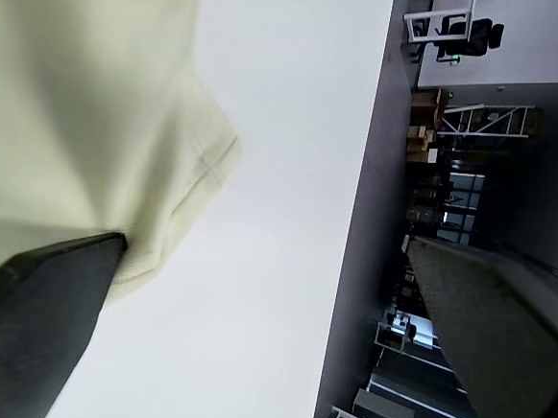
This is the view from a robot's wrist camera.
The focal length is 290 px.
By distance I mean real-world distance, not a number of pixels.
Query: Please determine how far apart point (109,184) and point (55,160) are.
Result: 16 millimetres
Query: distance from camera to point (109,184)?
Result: 92 millimetres
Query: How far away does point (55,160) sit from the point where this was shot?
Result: 78 millimetres
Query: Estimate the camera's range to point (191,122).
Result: 119 millimetres
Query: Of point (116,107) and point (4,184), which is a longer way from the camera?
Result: point (116,107)
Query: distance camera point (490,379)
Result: 61 millimetres
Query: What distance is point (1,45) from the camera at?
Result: 65 millimetres
